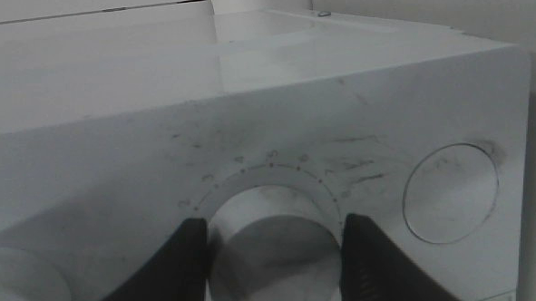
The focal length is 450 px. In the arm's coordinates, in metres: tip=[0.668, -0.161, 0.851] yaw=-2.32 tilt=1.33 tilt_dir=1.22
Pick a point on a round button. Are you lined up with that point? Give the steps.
Round button: pixel (452, 194)
Going straight down, the gripper lands at: (273, 249)
Offset right in the picture ≈ -0.012 m (as if seen from straight overhead; perspective puts the point's pixel right of the landing spot)
Offset up in the picture ≈ -0.011 m (as if seen from straight overhead; perspective puts the point's pixel above the landing spot)
Picture right, in the arm's axes = (cos(yaw), sin(yaw)) = (cos(-2.32), sin(-2.32)) = (-0.681, -0.732)
Picture up, in the arm's axes = (-sin(yaw), cos(yaw)) = (0.732, -0.681)
Move = offset right · picture right + offset up · picture up = -0.012 · (-0.681, -0.732) + (-0.011) · (0.732, -0.681) = (0.000, 0.016) m
Target = tip + move = (0.668, -0.161) + (0.000, 0.016) = (0.668, -0.145) m
Length of the move = √(0.000² + 0.016²) = 0.016 m
Lined up (within 0.02 m)? 0.016 < 0.02, so yes
